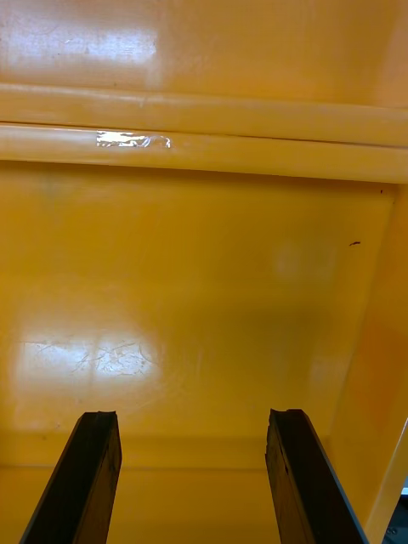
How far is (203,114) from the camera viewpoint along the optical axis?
138mm

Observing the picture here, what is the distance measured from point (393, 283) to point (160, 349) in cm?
17.0

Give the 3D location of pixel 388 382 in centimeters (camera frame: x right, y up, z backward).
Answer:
(12.8, -7.9, -22.0)

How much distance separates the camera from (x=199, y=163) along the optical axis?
0.15m

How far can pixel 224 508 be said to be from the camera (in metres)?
0.28

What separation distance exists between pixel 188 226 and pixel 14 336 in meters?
0.15

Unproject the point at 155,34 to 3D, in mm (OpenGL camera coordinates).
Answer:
(-22, 126, -181)

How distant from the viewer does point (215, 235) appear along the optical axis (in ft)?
0.73

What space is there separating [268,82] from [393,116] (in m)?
0.08

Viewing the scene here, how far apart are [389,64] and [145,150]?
6.12 inches

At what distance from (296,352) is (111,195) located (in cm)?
17.8

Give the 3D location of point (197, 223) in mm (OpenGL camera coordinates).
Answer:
(1, 27, -219)

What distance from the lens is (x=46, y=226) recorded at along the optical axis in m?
0.22

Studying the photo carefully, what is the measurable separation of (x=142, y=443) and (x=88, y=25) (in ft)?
1.00

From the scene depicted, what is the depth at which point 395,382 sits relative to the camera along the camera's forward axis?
0.21 m

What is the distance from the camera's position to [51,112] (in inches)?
5.36

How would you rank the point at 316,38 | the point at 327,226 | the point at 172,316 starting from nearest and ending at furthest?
1. the point at 316,38
2. the point at 327,226
3. the point at 172,316

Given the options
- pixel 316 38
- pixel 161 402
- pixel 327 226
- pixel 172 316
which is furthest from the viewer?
pixel 161 402

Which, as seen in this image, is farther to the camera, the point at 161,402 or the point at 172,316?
the point at 161,402

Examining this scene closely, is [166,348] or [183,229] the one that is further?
[166,348]

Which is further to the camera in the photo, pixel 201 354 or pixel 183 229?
pixel 201 354

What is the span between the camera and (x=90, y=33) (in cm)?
18.0

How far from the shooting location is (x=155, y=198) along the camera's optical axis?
0.21m
